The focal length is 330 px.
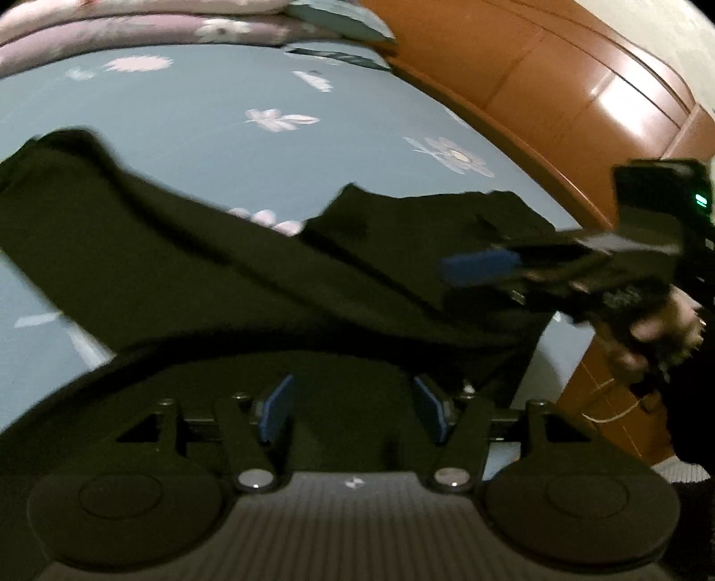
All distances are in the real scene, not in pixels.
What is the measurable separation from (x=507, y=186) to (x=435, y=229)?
417mm

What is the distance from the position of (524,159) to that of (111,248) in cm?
98.6

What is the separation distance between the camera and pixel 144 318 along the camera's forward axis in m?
0.18

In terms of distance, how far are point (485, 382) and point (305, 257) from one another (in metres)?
0.18

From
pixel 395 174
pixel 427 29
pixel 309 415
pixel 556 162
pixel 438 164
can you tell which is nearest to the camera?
pixel 309 415

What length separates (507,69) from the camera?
2.505ft

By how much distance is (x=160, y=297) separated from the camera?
19.9 cm

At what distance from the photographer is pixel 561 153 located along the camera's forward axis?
0.74 m

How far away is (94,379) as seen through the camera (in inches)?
5.53

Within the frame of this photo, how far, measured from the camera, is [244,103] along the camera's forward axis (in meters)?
0.44

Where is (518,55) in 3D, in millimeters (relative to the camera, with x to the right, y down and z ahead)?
(498, -763, 720)

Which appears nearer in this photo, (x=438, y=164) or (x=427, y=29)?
(x=438, y=164)

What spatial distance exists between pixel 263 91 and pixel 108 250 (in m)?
0.45

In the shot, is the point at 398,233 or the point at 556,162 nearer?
the point at 398,233

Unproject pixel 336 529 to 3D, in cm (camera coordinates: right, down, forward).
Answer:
(-0.3, 3.9, 4.8)

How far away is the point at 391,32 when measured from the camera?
3.076ft

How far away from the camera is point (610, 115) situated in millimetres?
602

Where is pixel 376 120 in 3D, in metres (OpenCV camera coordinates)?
(0.041, -0.358, 0.584)

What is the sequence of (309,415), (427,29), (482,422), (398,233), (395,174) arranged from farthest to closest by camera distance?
(427,29), (395,174), (398,233), (309,415), (482,422)

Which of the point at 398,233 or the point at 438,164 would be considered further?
the point at 438,164

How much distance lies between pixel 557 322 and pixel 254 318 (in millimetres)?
397

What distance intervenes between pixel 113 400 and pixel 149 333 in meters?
0.05

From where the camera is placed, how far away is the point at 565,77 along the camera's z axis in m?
0.65
